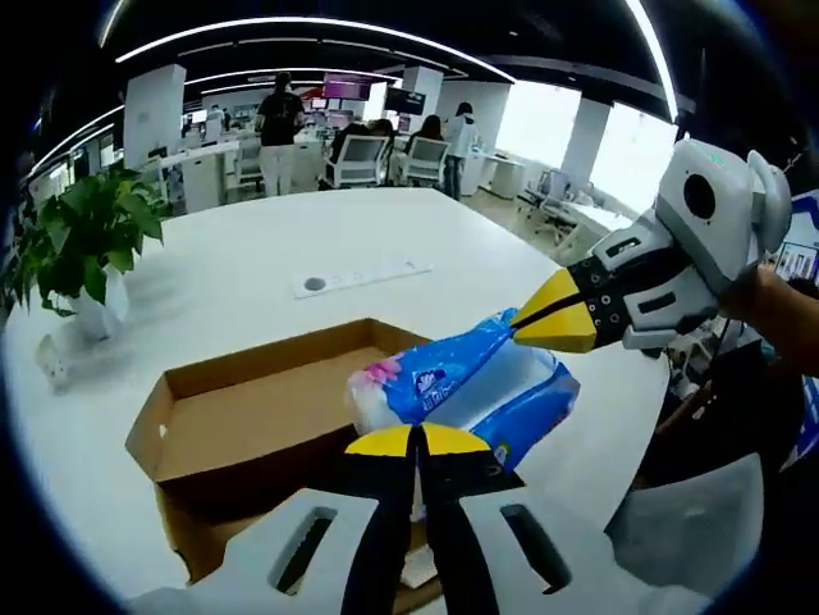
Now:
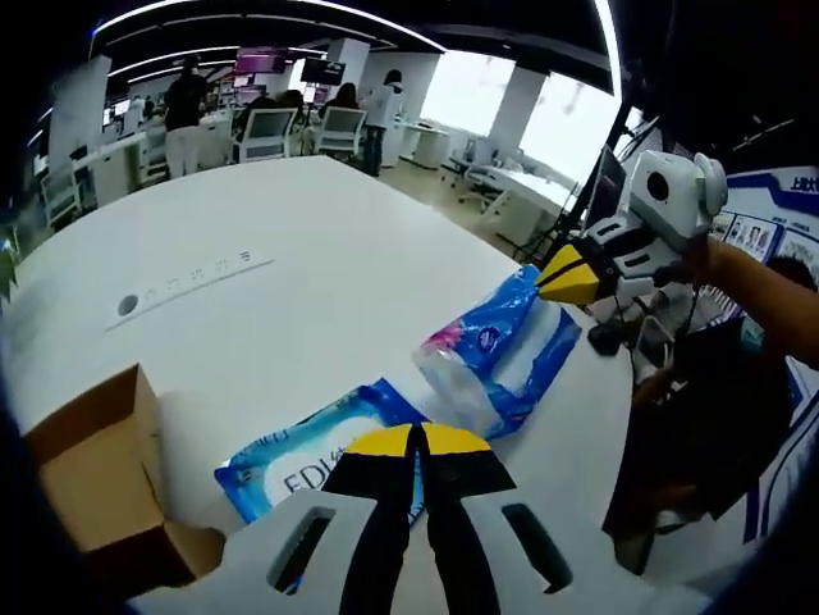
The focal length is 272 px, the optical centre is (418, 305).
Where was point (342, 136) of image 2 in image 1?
[428, 165]
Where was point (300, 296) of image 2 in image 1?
[459, 295]
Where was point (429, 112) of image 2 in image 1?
[503, 143]
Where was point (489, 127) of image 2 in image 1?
[561, 159]
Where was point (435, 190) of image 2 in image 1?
[513, 220]
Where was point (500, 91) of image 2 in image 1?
[570, 123]
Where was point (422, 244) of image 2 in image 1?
[527, 269]
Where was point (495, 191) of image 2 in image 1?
[569, 224]
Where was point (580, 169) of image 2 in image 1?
[646, 202]
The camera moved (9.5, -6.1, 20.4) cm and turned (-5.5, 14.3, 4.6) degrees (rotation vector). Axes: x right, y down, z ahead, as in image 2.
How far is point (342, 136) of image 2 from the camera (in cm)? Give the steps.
Same point in image 1: (428, 165)
Lens distortion: too large to triangulate
Depth ≈ 249.2 cm
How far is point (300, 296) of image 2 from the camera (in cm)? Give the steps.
Same point in image 1: (459, 295)
Lens distortion: too large to triangulate
Depth ≈ 32.4 cm
